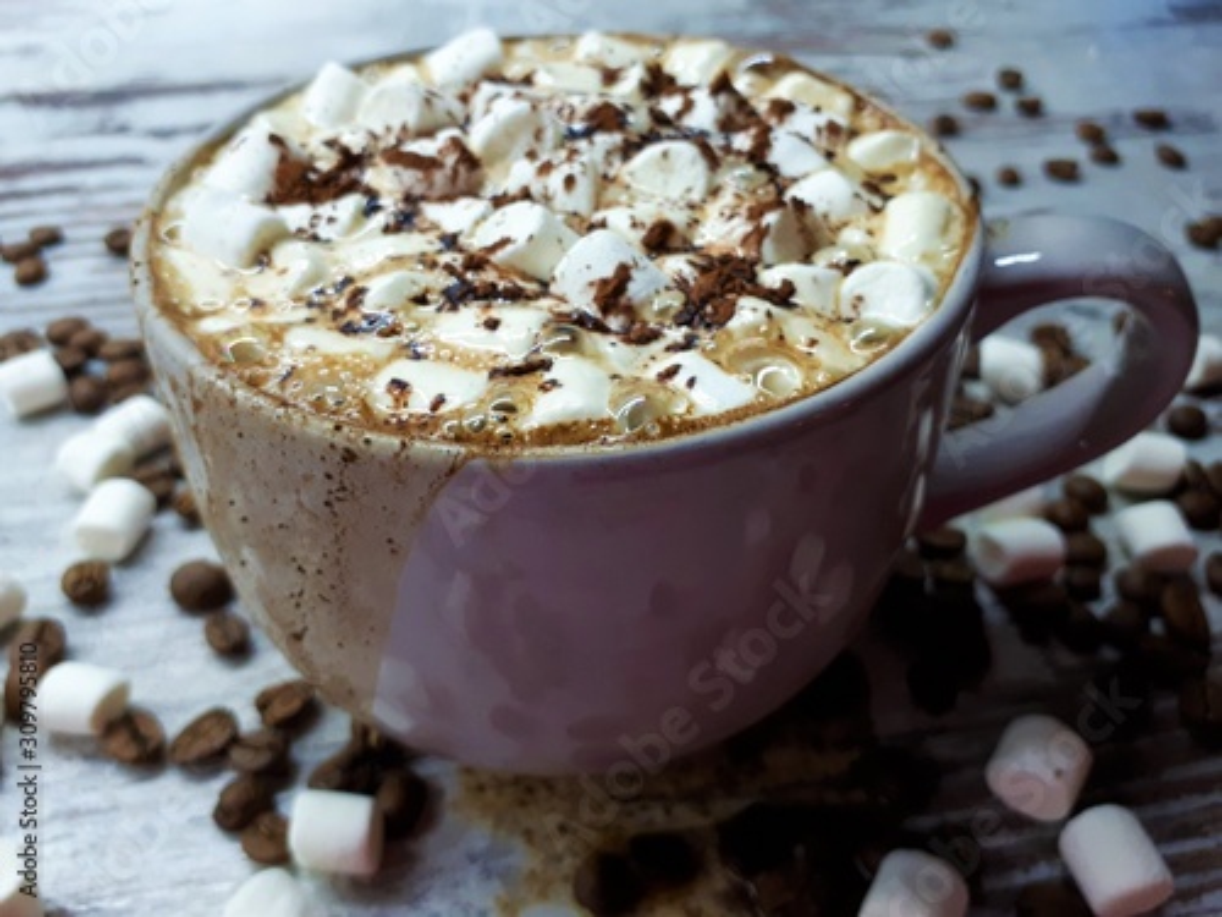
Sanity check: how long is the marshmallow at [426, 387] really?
14 millimeters

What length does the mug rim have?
97 millimeters

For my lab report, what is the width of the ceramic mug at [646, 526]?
117 millimeters

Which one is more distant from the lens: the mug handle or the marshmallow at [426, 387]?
The mug handle

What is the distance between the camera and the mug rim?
257 millimeters

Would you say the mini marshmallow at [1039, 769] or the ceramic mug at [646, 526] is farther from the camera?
The mini marshmallow

